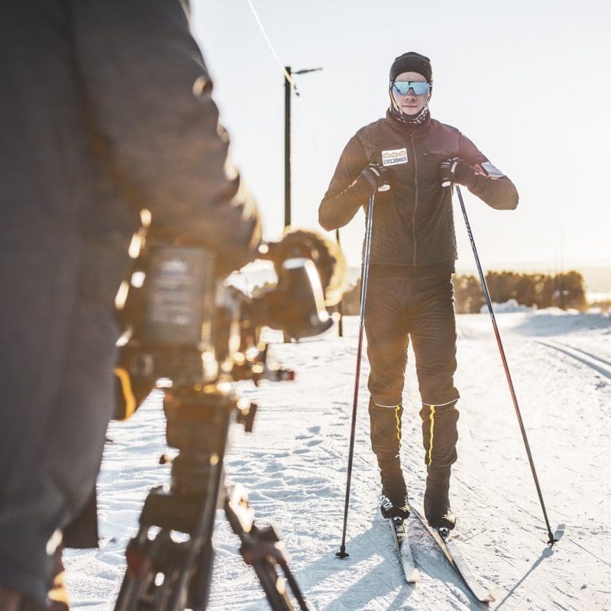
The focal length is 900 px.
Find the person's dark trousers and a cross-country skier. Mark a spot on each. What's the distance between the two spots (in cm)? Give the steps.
Person's dark trousers: at (432, 368), depth ≈ 340.2 cm
Cross-country skier: at (412, 271), depth ≈ 346.2 cm
Gap in the image plane ≈ 37.6 cm
Depth gap = 346.2 - 340.2 = 6.0 cm
Distance = √(gap in the image plane² + depth gap²) = √(37.6² + 6.0²) = 38.1 cm
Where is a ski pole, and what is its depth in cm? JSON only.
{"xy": [358, 367], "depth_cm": 364.6}
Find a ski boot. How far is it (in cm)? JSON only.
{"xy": [439, 500], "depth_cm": 337.9}
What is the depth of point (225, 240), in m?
1.747
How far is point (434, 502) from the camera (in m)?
3.386
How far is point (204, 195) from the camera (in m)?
1.717
